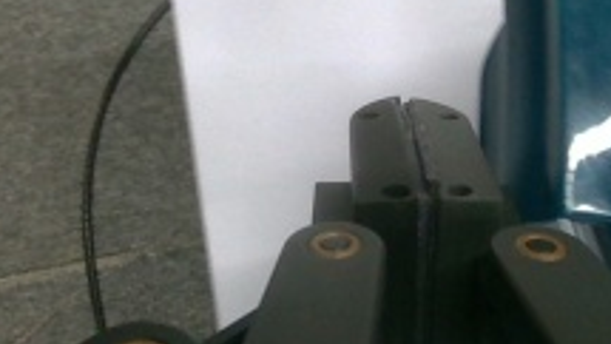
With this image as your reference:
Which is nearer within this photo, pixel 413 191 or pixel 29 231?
pixel 413 191

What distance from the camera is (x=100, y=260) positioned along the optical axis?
33.38 inches

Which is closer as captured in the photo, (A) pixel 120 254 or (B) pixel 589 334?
(B) pixel 589 334

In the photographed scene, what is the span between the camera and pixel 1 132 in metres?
0.89

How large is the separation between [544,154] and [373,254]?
33 millimetres

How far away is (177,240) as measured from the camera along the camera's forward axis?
86.2cm

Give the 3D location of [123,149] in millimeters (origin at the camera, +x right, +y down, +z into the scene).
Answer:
(-252, -32, 891)

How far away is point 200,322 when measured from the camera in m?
0.83

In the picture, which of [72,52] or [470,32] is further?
[72,52]

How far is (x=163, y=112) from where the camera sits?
35.82 inches

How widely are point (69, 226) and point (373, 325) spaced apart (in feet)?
2.81

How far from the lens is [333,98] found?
152mm

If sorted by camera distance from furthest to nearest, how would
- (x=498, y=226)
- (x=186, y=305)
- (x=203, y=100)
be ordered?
(x=186, y=305) > (x=203, y=100) > (x=498, y=226)

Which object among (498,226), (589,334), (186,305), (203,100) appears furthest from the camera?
(186,305)

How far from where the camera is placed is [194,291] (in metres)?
0.84

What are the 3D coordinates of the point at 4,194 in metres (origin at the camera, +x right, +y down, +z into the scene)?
(-0.401, 0.030, 0.863)

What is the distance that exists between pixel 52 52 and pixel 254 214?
87.7cm

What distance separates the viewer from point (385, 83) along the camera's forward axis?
0.15 meters

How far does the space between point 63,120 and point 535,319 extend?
0.91 m

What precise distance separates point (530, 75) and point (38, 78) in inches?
36.43

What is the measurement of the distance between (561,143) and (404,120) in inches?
1.17

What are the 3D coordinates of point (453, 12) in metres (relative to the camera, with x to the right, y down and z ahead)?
(0.039, -0.042, 0.160)

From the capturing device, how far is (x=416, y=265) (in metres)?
0.08
